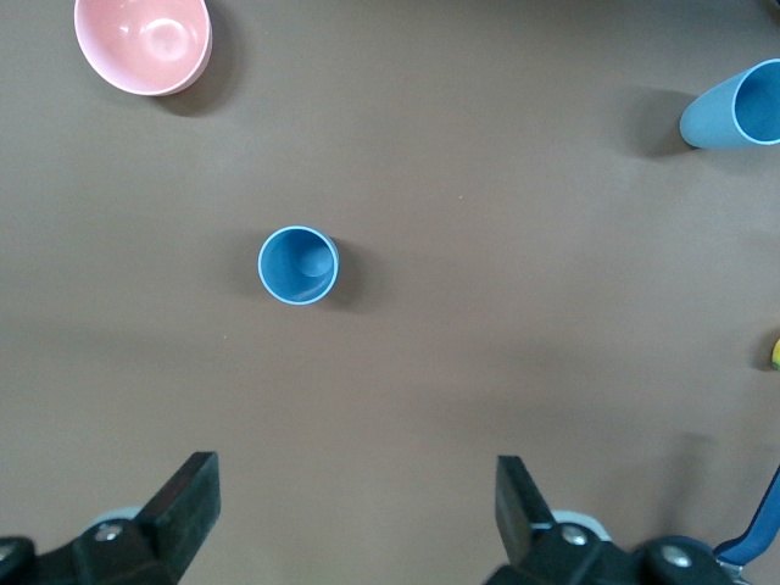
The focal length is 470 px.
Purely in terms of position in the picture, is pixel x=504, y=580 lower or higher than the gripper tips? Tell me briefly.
In the picture, pixel x=504, y=580 appears lower than the gripper tips.
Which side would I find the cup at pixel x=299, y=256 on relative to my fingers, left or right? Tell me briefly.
From what I can see, left.
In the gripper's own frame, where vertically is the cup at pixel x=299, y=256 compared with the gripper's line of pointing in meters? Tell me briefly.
Jog 0.058 m up.
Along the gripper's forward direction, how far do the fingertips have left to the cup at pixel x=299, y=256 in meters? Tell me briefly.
About 0.418 m along the axis.
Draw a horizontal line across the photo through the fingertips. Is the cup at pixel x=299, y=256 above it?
Yes.
